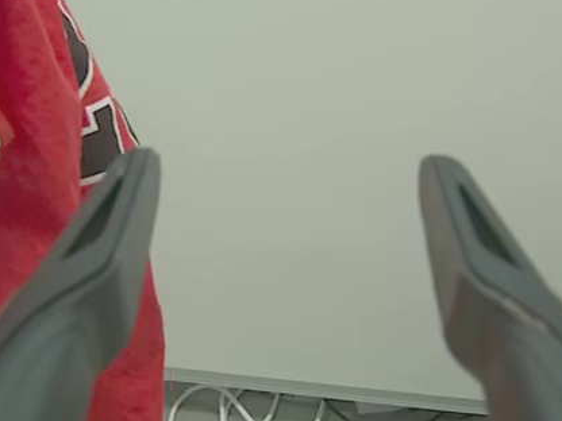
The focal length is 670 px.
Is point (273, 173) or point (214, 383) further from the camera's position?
point (214, 383)

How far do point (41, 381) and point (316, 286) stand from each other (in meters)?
0.73

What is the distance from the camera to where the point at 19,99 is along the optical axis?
6.99 inches

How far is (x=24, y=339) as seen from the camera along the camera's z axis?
0.245 feet

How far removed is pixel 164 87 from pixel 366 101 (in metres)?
0.23

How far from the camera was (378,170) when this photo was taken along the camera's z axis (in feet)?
2.36

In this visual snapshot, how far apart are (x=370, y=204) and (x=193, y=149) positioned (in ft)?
0.69

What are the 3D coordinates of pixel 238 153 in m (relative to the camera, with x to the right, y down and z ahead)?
(-0.049, -0.065, 0.744)

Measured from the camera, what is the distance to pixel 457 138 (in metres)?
0.69

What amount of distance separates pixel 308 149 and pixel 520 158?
22.5 cm

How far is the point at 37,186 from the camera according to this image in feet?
0.60

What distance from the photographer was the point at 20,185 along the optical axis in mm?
184

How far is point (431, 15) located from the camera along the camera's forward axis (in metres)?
0.64

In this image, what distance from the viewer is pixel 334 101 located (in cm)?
69.9

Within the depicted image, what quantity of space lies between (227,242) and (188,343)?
0.16 meters

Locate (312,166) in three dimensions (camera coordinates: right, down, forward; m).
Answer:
(0.034, -0.049, 0.733)

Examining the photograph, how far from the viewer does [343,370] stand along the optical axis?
0.83 meters

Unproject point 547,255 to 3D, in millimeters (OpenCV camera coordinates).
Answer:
(288, 49, 719)

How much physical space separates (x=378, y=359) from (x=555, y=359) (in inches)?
30.12
